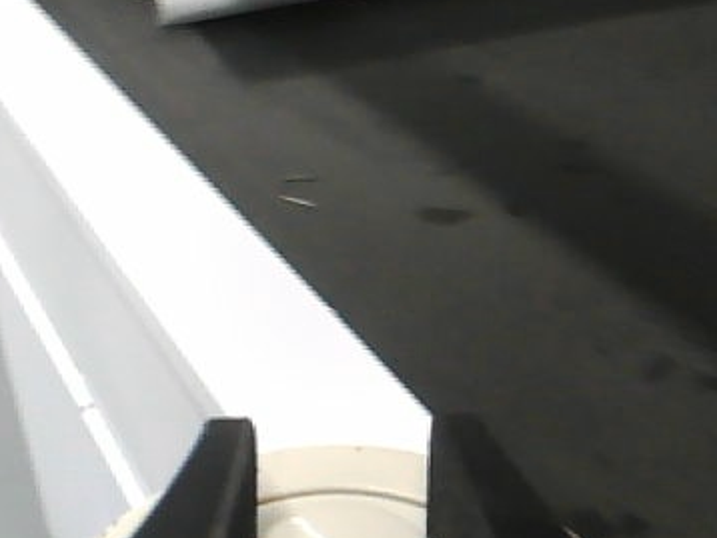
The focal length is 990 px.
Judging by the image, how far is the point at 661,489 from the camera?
34.3 cm

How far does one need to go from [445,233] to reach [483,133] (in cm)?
11.2

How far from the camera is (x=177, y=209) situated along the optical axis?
1.485ft

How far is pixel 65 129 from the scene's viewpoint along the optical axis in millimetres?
531

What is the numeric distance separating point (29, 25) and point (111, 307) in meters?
0.29

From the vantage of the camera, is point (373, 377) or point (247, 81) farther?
point (247, 81)

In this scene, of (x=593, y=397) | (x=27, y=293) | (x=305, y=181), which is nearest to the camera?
(x=593, y=397)

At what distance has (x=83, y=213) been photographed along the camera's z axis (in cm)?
45.8

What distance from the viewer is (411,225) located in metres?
0.48

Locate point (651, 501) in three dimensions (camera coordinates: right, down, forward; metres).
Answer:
(0.099, 0.078, 0.339)

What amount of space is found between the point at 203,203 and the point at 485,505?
369 millimetres

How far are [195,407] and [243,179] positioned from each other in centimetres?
17.4

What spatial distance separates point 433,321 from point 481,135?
17.9cm

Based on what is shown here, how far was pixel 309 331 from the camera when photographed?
37.5cm

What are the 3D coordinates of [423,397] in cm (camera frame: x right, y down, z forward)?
(2.5, 4.9, 38.0)

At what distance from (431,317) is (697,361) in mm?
107

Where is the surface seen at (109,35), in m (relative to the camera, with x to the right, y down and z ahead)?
(-0.177, -0.167, 0.699)

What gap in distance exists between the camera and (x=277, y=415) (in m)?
0.34

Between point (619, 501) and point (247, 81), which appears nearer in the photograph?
point (619, 501)

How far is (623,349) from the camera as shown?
1.331ft

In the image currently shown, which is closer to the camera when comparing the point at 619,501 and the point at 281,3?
the point at 619,501

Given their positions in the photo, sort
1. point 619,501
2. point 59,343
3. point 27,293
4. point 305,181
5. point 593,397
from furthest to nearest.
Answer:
point 27,293, point 59,343, point 305,181, point 593,397, point 619,501

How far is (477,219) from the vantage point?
48.8 cm
